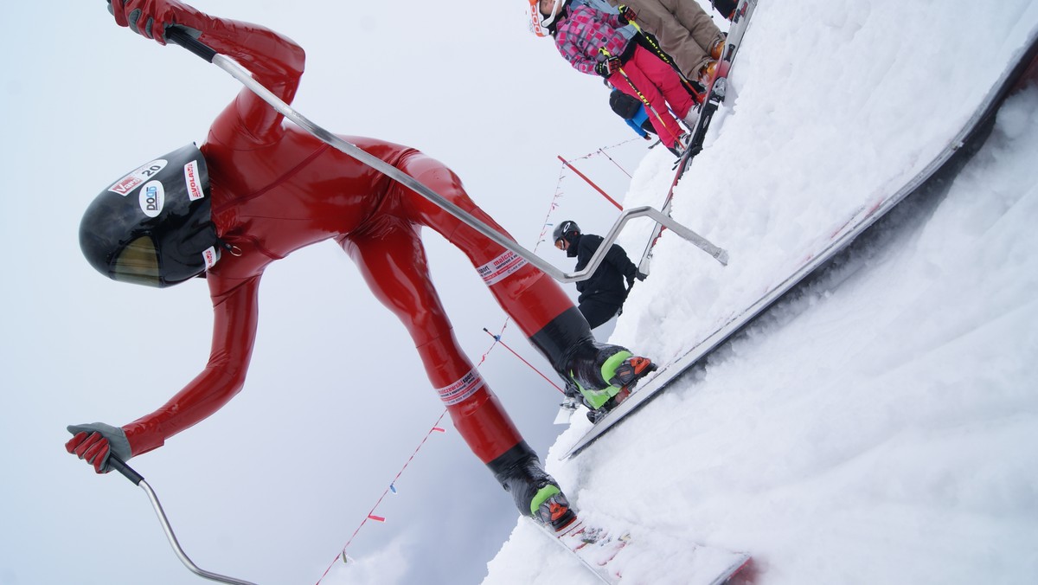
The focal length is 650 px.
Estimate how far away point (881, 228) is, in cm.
107.4
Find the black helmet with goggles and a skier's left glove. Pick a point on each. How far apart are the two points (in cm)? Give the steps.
Black helmet with goggles: pixel (154, 222), depth ≈ 156.0 cm
Skier's left glove: pixel (99, 444), depth ≈ 160.3 cm
Gap in the image plane ≈ 56.8 cm
Depth gap = 160.3 - 156.0 = 4.3 cm
Straight-line distance = sqrt(gap in the image plane^2 + depth gap^2) = sqrt(56.8^2 + 4.3^2) = 57.0 cm
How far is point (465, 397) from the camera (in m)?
1.868
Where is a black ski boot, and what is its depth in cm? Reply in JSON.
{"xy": [533, 487], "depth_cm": 174.9}
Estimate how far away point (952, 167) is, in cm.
97.4
